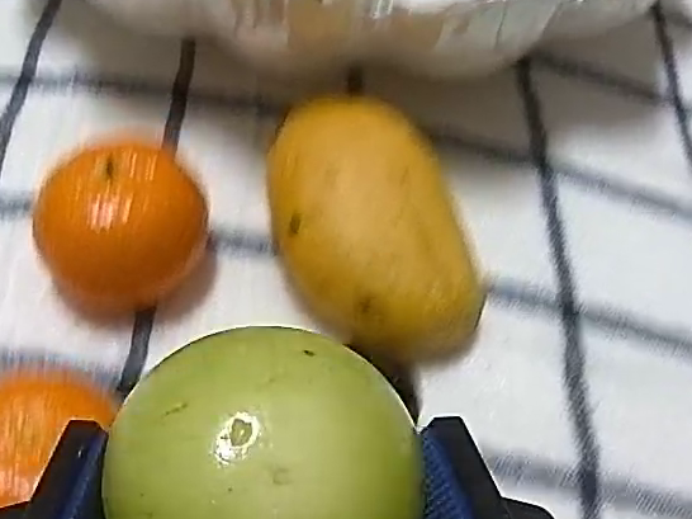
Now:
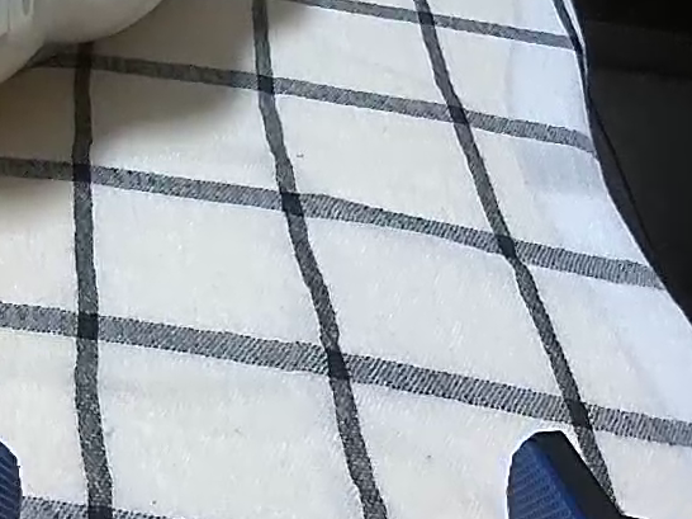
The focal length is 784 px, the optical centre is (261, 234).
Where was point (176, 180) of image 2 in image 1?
[623, 186]
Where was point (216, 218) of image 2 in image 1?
[658, 226]
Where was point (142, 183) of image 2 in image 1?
[594, 183]
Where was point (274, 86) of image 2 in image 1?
[686, 110]
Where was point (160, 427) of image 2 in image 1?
[631, 406]
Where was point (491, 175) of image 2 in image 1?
out of view
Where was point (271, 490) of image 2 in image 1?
out of view
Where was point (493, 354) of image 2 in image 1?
out of view
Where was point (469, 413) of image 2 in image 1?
out of view
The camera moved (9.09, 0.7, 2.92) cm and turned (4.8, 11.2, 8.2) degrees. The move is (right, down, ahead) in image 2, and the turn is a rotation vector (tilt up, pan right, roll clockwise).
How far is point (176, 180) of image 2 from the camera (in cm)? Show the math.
Match in image 1: (623, 186)
Lens distortion: too large to triangulate
Depth ≈ 22.1 cm
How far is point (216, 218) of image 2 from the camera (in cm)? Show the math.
Match in image 1: (658, 226)
Lens distortion: too large to triangulate
Depth ≈ 21.2 cm
